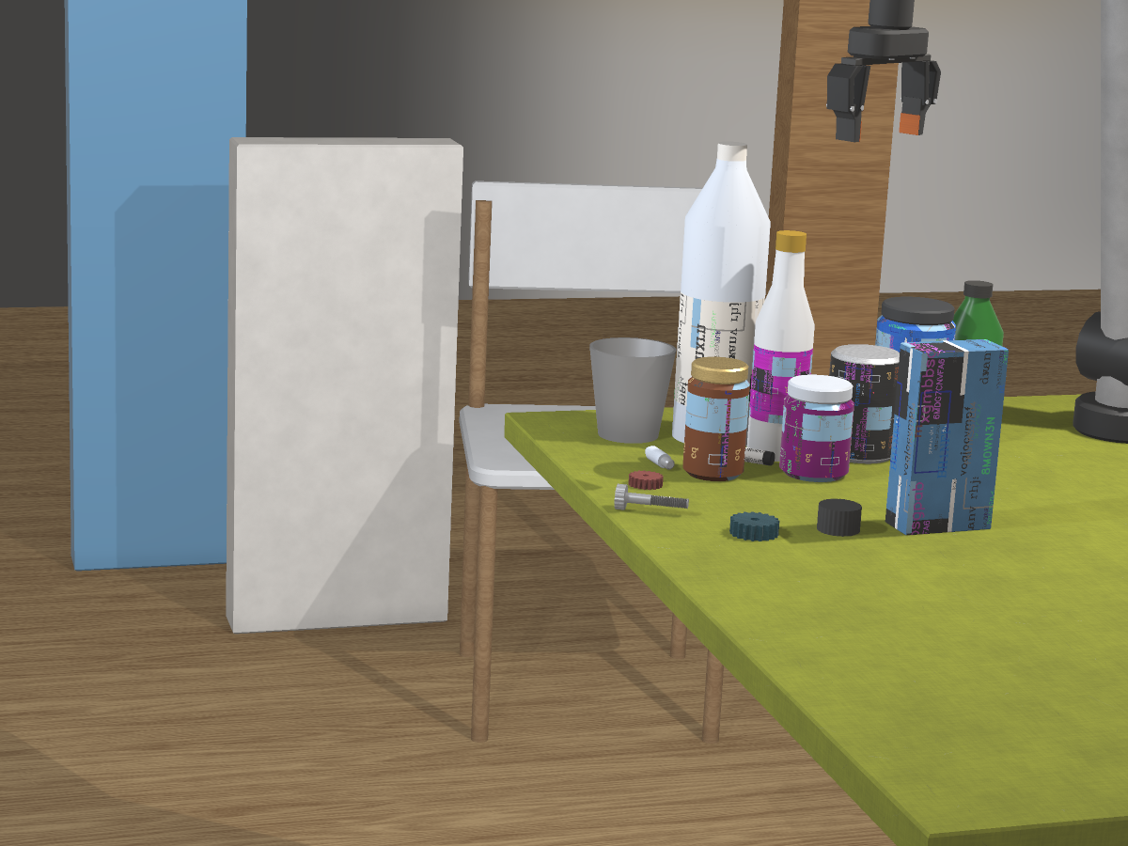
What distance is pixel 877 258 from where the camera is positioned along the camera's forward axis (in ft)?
15.418

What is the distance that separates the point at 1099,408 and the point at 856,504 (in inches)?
18.70

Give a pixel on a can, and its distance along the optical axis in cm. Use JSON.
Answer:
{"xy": [869, 398], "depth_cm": 229.6}

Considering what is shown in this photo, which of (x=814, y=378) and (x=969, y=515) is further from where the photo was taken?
(x=814, y=378)

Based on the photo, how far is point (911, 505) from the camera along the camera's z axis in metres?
2.083

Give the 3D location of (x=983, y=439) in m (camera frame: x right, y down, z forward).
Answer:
(0.388, 0.015, 2.091)

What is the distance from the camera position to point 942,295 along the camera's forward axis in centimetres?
734.5

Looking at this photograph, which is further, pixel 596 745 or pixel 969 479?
pixel 596 745

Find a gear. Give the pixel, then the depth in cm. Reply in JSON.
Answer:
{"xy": [754, 526], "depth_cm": 204.8}

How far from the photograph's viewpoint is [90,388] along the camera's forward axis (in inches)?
168.90

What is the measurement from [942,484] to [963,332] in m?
0.345

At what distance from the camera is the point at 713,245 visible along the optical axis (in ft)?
7.537

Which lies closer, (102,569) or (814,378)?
(814,378)

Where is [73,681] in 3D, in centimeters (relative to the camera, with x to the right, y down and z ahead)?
(-83.1, 43.9, 383.7)

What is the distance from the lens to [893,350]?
2.334m

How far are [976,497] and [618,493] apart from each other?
333 millimetres

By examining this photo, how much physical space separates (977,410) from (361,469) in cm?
212.8

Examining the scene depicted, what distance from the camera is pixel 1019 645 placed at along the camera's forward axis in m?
1.822

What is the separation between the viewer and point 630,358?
2.316 meters
